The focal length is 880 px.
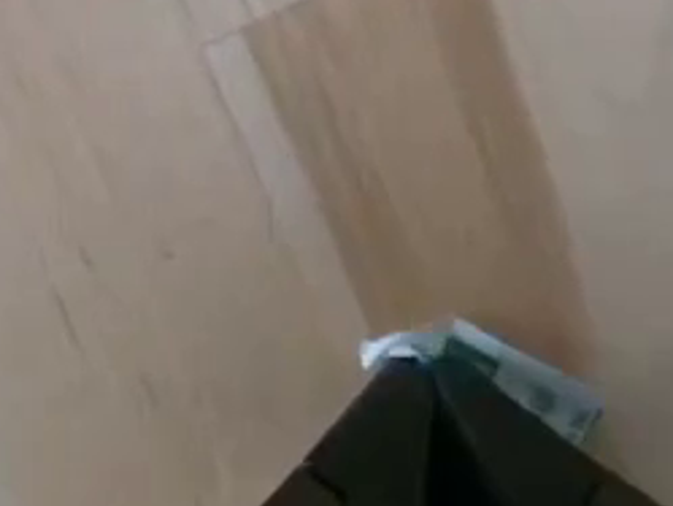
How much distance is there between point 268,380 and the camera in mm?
84

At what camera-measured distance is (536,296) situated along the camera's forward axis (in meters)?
0.083

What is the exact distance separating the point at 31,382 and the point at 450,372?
0.130ft

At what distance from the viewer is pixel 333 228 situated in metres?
0.082

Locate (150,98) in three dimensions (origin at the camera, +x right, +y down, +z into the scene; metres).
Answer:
(-0.017, -0.014, 0.082)

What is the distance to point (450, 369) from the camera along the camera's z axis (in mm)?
84

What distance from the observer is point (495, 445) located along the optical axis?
0.079 m

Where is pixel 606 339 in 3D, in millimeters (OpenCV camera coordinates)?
(26, 8, 83)

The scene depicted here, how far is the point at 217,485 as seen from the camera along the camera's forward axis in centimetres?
8.5

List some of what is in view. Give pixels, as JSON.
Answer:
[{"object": "small green-white packet", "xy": [522, 391]}]

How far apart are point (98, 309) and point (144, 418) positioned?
1.1 centimetres

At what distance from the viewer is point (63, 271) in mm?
82

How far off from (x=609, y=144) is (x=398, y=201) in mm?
21

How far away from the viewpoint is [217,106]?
8.2 cm
